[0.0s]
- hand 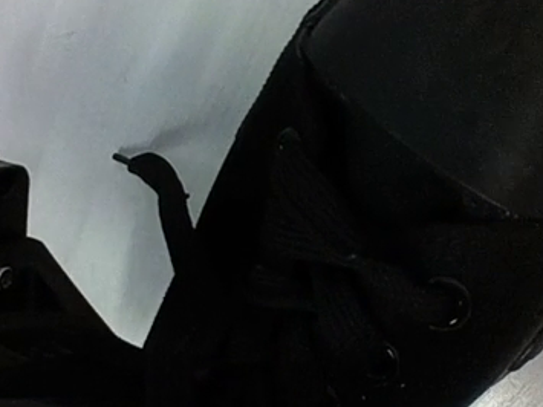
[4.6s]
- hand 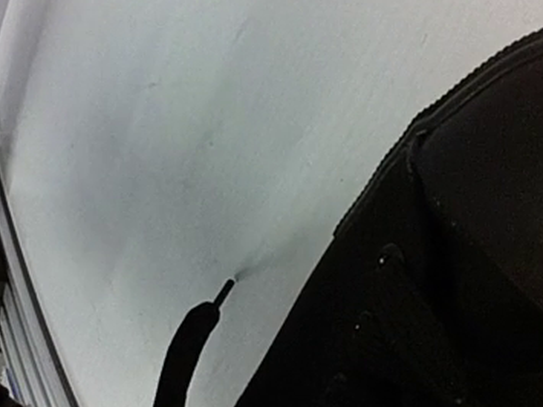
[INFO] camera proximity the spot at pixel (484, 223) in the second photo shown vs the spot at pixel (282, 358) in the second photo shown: the spot at pixel (484, 223) in the second photo shown
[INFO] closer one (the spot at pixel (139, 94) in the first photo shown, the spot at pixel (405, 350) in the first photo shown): the spot at pixel (405, 350) in the first photo shown
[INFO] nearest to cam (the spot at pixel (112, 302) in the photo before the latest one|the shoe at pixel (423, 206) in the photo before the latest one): the shoe at pixel (423, 206) in the photo before the latest one
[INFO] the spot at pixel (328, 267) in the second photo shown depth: 12.4cm
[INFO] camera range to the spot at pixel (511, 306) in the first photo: 8.0cm
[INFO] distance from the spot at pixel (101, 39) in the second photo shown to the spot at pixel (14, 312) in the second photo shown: 23.3cm
